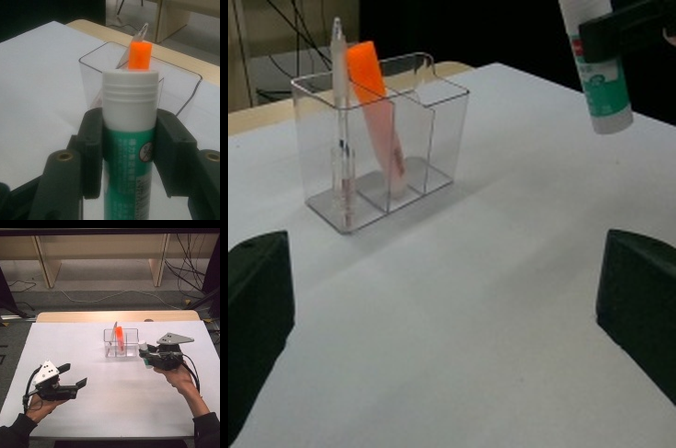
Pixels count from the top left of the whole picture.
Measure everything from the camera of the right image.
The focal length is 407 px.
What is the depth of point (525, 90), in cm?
58.9
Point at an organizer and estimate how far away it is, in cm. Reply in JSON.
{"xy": [430, 141], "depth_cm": 31.8}
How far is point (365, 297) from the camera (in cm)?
26.3
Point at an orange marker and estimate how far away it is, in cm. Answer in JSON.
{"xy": [380, 112], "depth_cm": 26.3}
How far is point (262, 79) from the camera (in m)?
2.166
